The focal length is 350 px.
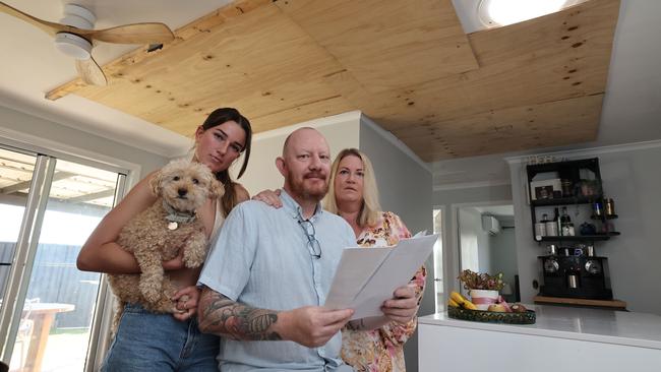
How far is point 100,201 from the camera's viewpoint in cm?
387

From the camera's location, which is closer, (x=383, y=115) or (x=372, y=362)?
(x=372, y=362)

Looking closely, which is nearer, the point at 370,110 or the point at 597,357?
the point at 597,357

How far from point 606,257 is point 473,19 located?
3025 mm

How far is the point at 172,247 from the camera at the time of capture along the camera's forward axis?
115cm

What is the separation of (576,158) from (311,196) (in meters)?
3.75

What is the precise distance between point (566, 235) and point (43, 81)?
4.85 meters

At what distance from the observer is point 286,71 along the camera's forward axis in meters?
2.34

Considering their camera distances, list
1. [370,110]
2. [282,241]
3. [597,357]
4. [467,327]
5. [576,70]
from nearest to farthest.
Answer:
[282,241], [597,357], [467,327], [576,70], [370,110]

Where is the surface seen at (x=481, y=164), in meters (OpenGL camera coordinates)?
(1.82, 0.26, -4.24)

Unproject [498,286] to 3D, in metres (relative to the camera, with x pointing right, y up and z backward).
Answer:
(0.88, -0.52, -1.83)

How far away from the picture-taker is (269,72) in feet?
7.74

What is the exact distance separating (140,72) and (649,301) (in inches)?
189

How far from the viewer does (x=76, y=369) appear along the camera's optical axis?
11.6 feet

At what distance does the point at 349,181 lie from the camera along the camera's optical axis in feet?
6.21

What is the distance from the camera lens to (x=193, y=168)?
1242mm

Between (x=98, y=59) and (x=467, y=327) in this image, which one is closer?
(x=467, y=327)

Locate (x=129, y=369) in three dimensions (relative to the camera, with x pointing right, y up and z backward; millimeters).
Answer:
(-561, -512, -980)

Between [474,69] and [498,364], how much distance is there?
1705mm

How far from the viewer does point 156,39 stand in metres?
1.80

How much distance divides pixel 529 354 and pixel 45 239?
4.05 m

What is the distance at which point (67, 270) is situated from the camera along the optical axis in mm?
3535

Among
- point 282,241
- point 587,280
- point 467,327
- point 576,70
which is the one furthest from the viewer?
point 587,280
